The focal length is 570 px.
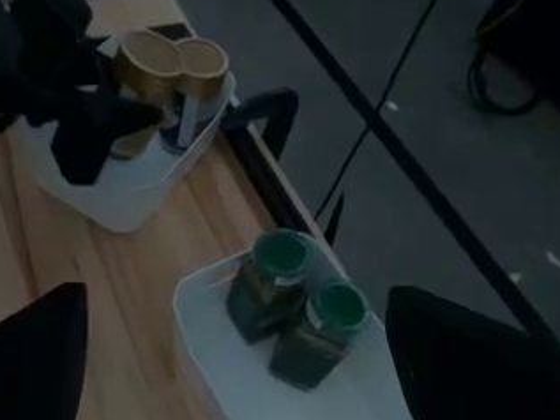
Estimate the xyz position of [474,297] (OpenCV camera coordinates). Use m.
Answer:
(0.529, 0.243, 1.690)

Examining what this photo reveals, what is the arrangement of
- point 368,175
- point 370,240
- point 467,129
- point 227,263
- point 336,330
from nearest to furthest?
point 336,330 → point 227,263 → point 370,240 → point 368,175 → point 467,129

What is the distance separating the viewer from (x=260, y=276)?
0.436 meters

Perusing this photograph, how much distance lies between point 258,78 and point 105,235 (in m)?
1.575

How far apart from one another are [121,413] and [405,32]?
2267 mm

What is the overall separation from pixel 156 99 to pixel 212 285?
158 mm

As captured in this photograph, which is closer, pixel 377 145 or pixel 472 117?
pixel 377 145

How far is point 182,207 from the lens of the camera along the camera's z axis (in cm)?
57.2

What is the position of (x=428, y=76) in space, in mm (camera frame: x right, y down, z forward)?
(549, -502, 2269)

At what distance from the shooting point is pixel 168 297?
509 millimetres

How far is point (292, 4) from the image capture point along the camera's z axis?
237.2cm

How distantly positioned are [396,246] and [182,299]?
1.348 metres

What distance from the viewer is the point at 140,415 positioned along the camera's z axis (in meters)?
0.442

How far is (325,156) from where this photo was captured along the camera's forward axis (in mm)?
1872

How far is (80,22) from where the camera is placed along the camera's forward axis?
0.387 metres

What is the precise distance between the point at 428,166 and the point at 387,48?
2.024 feet

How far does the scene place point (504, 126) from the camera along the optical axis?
219.5cm

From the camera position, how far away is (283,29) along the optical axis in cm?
224.0

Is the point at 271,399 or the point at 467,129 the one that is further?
the point at 467,129

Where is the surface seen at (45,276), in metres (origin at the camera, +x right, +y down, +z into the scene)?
(-0.208, 0.059, 0.485)

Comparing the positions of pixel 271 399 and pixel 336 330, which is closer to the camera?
pixel 336 330

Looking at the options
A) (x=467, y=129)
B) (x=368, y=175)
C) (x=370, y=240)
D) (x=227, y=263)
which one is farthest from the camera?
(x=467, y=129)

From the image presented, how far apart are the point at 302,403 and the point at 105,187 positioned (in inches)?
9.78
